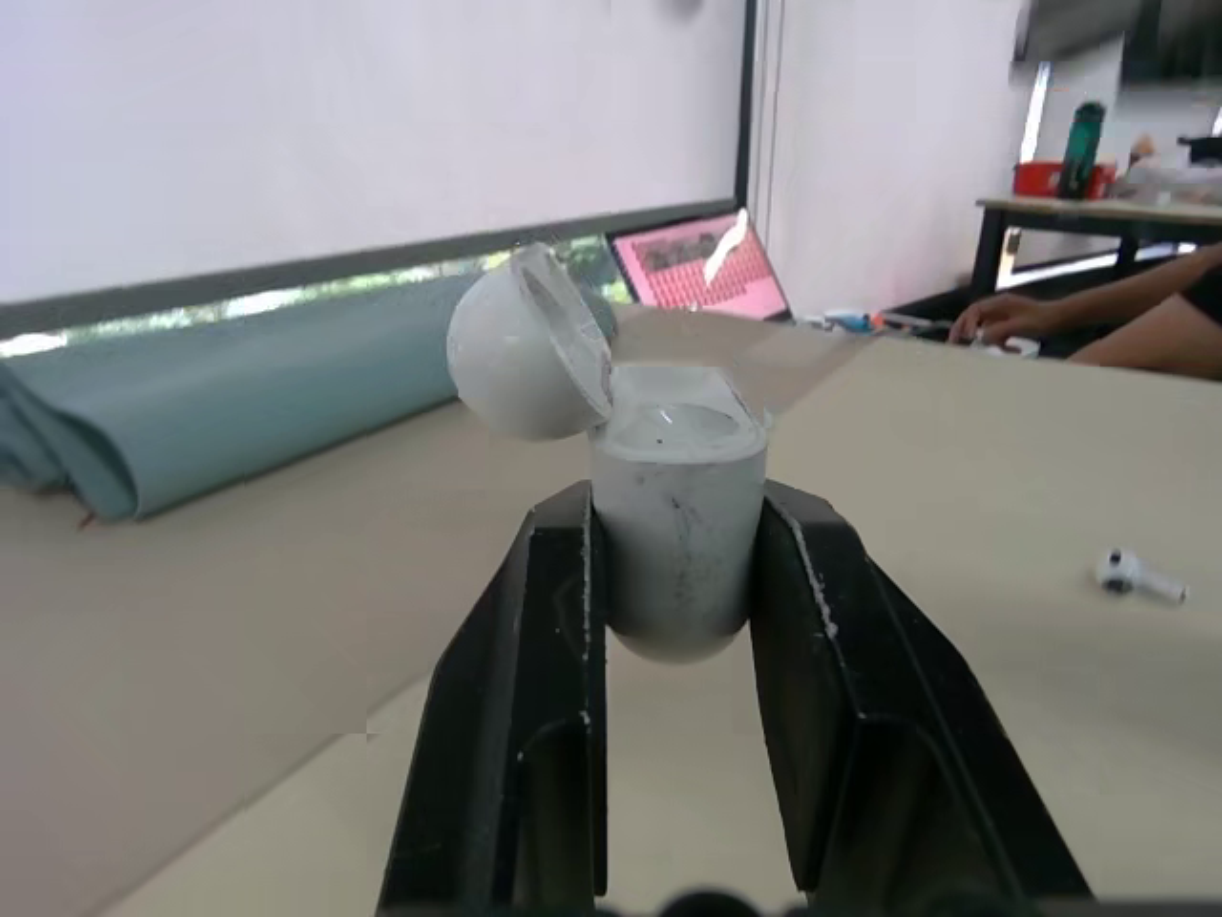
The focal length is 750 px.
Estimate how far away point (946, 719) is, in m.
0.06
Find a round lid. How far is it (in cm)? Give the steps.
Pixel: (527, 354)
Edge pixels: (478, 280), (575, 432)
Size in pixels = √((575 - 478)² + (432 - 280)²) = 180 px
Actual size ≈ 1.9 cm
Depth = focal length · actual size / size in pixels = 750 · 1.9 / 180 = 7.9 cm
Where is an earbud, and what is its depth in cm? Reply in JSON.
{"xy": [1121, 574], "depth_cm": 26.7}
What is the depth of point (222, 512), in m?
0.35
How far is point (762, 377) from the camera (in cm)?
52.0
